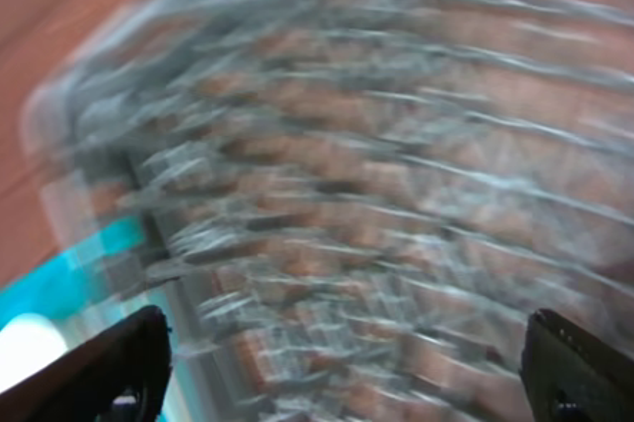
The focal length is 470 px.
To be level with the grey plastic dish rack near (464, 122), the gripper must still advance 22.2 centimeters.
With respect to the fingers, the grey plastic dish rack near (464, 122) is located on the right.
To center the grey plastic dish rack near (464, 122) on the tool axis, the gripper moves 7.8 centimeters to the right and 3.3 centimeters down.
